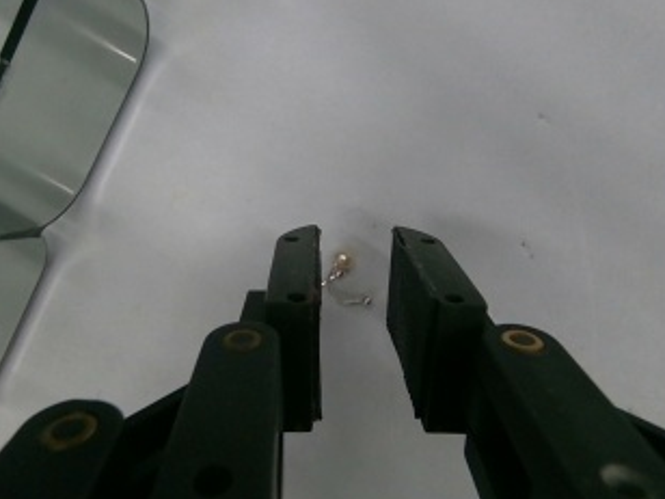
the pearl earring @ (342, 271) to the surface at (562, 147) dist:
2.5 inches.
the pearl earring @ (342, 271) depth:
4.9 inches.
the surface at (286, 48) to the surface at (445, 16) dist:
1.6 inches.
the surface at (286, 48) range from camera:
4.6 inches.
the surface at (562, 147) camera range:
4.7 inches.
